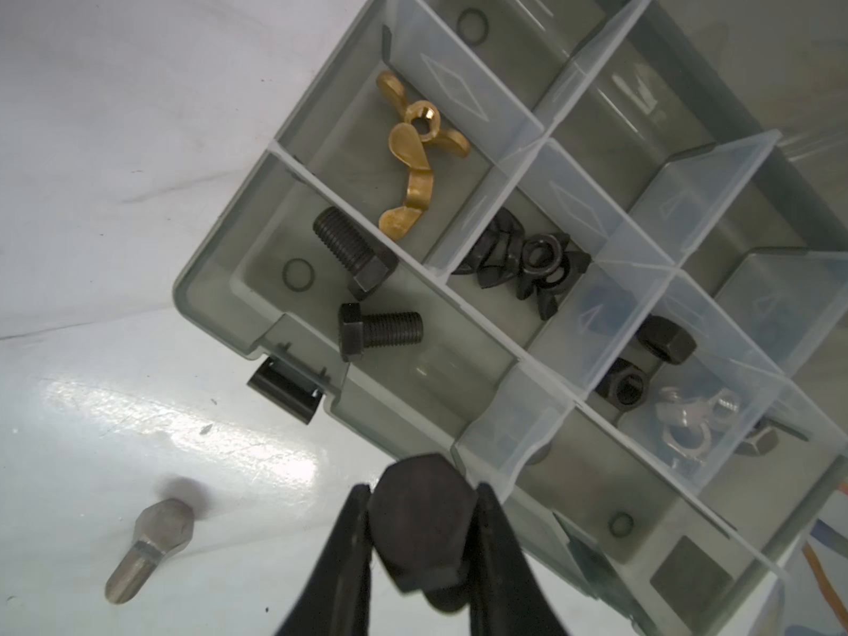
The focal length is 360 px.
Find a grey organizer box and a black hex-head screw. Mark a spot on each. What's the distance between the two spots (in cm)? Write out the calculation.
Grey organizer box: at (484, 396), depth: about 20.2 cm
Black hex-head screw: at (381, 329), depth: about 17.0 cm
Gap in the image plane: about 6.6 cm
Depth gap = 20.2 - 17.0 = 3.2 cm
Straight-line distance = sqrt(gap in the image plane^2 + depth gap^2) = sqrt(6.6^2 + 3.2^2) = 7.3 cm
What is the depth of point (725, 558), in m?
0.196
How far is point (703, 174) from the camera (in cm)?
16.2
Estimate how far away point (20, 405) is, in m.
0.173
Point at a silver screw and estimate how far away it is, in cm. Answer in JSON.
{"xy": [162, 533], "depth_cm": 17.1}
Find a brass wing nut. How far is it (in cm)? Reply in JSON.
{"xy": [406, 142], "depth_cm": 16.3}
